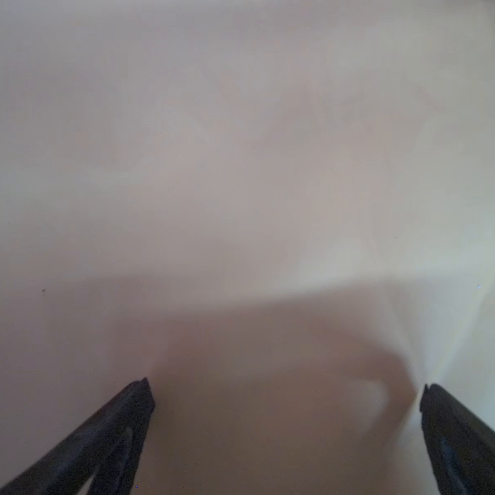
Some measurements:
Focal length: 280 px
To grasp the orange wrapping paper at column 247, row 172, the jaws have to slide left.
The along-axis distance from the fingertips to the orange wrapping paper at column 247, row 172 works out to 5 cm.
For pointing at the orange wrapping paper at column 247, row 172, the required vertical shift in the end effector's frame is up.
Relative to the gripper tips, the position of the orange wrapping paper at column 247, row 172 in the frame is higher.
